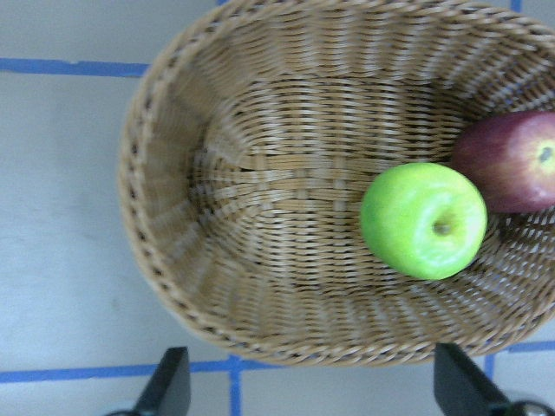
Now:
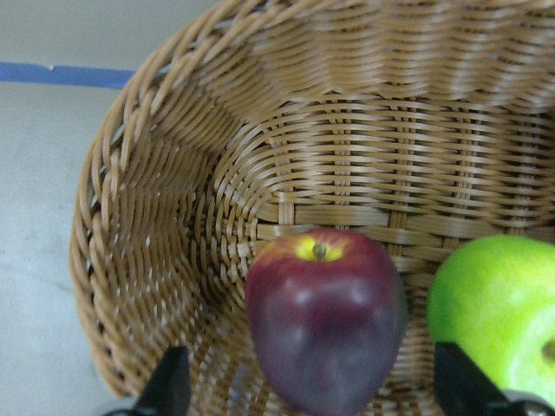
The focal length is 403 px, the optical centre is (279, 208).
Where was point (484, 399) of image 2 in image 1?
on the gripper
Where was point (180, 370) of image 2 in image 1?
on the gripper
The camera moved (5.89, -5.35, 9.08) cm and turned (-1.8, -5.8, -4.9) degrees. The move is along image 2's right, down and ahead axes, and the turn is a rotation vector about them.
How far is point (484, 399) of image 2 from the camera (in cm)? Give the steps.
Match in image 1: it moves with the camera, so can't triangulate
Depth ≈ 11.0 cm
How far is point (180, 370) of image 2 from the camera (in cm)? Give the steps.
Match in image 1: it moves with the camera, so can't triangulate
Depth ≈ 13.4 cm
